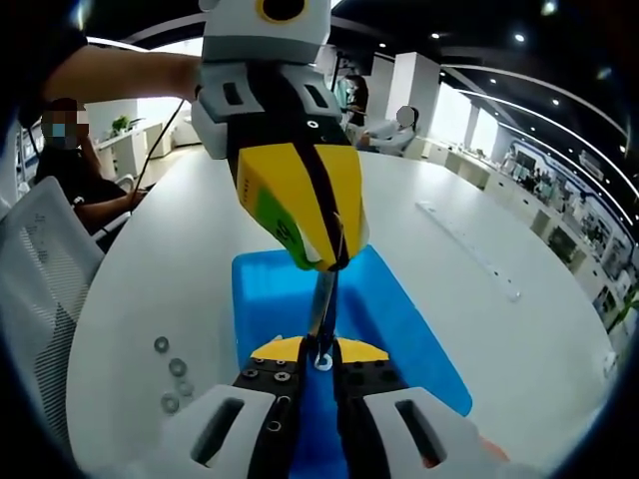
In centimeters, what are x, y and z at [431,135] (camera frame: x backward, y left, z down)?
(-372.4, -242.5, -238.1)

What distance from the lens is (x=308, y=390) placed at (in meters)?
0.125

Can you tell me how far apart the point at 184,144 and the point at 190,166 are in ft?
14.284

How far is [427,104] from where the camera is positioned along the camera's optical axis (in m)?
3.124

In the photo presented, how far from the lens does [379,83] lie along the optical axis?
324.9 centimetres

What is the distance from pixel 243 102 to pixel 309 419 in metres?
0.188

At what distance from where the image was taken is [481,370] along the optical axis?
0.137m

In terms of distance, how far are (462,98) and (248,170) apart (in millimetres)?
5946

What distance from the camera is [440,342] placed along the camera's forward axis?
0.168 meters

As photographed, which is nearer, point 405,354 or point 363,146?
point 405,354

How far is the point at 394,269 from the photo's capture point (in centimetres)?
24.7

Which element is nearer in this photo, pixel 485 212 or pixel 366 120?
pixel 485 212

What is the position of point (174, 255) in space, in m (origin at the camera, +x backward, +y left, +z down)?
(-0.212, 0.178, 0.015)

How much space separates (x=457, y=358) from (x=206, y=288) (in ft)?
0.851

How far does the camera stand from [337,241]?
0.071 m

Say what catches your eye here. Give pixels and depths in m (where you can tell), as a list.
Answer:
- washers (177,366): 0.117 m
- washer (323,362)

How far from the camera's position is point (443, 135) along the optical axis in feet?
12.377

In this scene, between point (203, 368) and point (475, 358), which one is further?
point (475, 358)
